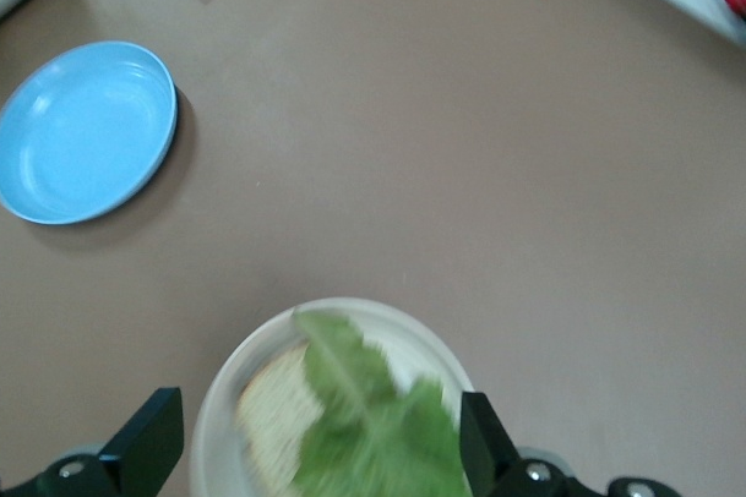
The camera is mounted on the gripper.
In the direction the fingers point, how far is the plate located at x=226, y=397 ahead of the jaws?
7 in.
Is the plate located at x=226, y=397 right of the gripper or left of it?
Left.
